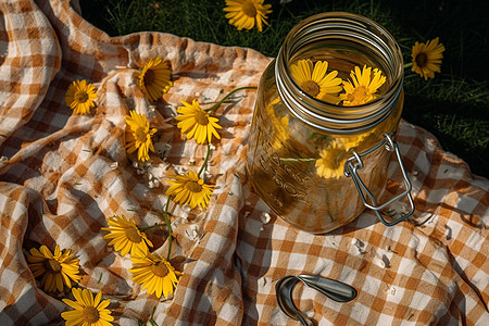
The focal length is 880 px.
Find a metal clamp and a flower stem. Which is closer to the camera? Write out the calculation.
Metal clamp: at (363, 188), depth ≈ 59.4 cm
Flower stem: at (168, 226), depth ≈ 68.4 cm
Depths: 59.4 < 68.4
Answer: metal clamp
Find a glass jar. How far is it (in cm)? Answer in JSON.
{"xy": [327, 129], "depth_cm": 58.2}
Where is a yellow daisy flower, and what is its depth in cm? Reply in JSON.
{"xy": [53, 267], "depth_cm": 68.1}
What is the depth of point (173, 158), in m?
0.737
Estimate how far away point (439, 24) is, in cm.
82.3
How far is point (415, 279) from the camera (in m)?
0.682
